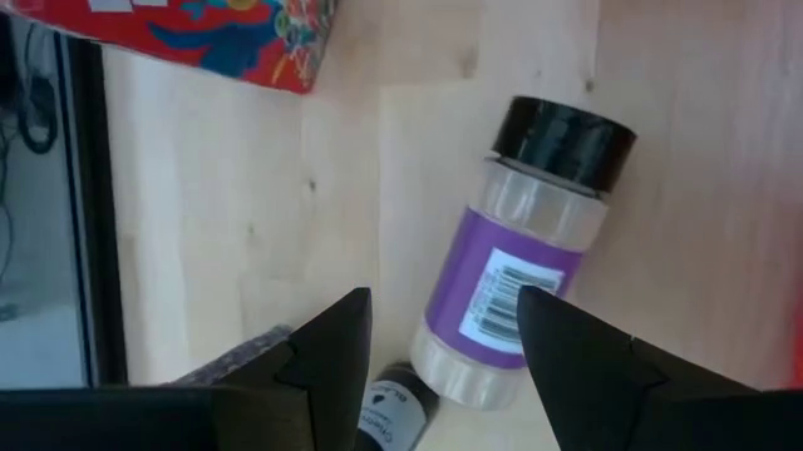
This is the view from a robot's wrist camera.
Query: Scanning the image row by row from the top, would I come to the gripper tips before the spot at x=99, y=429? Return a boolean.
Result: True.
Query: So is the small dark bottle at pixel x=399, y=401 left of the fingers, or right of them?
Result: Looks like left.
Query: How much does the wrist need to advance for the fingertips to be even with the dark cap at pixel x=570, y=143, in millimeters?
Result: About 27 millimeters along the axis.
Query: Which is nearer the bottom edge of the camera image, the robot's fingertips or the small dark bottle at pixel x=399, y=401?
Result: The small dark bottle at pixel x=399, y=401 is nearer the bottom of the camera image than the robot's fingertips.
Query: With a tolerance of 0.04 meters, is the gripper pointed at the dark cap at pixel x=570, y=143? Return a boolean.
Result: false
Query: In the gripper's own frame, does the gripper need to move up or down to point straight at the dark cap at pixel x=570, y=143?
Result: In the gripper's own frame, pointing straight at the dark cap at pixel x=570, y=143 requires the gripper to move up.
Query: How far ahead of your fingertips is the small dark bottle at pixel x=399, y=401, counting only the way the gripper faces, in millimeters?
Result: 41 millimeters along the approach axis.
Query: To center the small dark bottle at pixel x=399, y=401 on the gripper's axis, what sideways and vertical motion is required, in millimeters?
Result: The gripper should go 12 millimeters to the left and 72 millimeters down.
